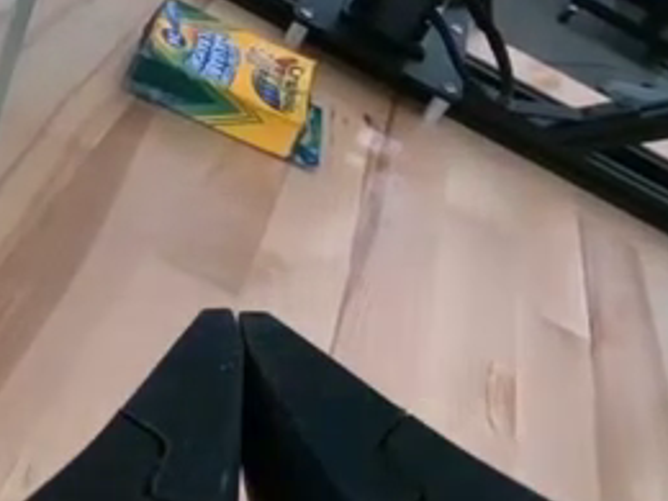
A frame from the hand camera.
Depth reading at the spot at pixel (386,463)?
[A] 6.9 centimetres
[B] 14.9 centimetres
[A] 6.9 centimetres
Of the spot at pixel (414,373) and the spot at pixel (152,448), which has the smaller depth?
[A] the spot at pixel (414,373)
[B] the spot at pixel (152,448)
[B] the spot at pixel (152,448)
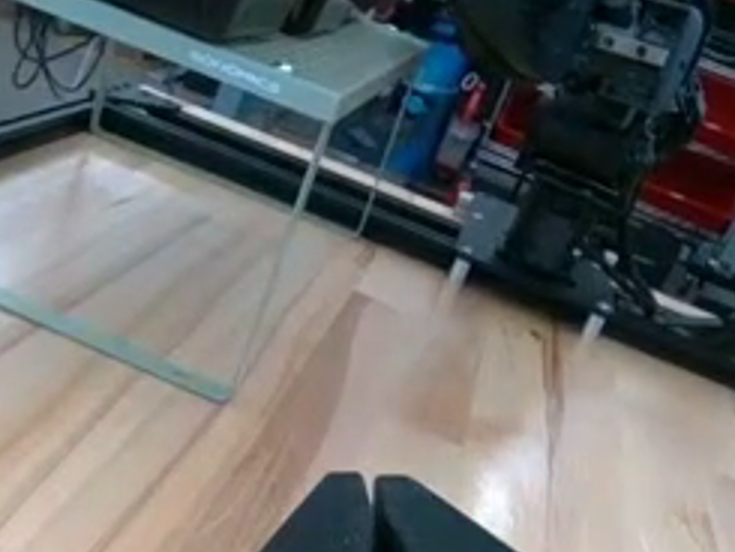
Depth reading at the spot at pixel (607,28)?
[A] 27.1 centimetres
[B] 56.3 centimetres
[B] 56.3 centimetres
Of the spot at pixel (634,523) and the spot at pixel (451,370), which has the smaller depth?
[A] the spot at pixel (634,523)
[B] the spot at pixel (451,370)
[A] the spot at pixel (634,523)
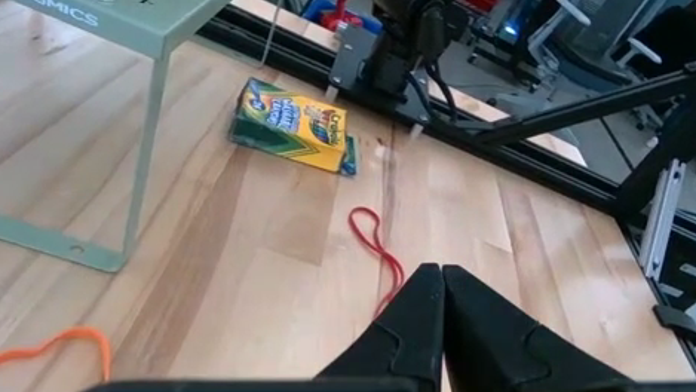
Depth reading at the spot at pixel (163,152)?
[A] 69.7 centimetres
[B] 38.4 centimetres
[B] 38.4 centimetres
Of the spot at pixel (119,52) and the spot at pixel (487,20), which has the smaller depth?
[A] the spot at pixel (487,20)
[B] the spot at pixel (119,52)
[B] the spot at pixel (119,52)
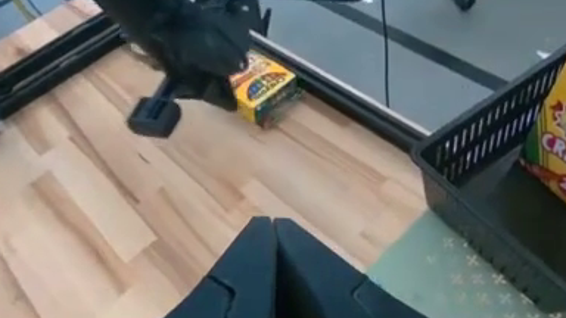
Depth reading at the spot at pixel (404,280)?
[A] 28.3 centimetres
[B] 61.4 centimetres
[A] 28.3 centimetres
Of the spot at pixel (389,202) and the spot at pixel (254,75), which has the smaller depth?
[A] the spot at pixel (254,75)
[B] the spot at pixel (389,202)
[B] the spot at pixel (389,202)
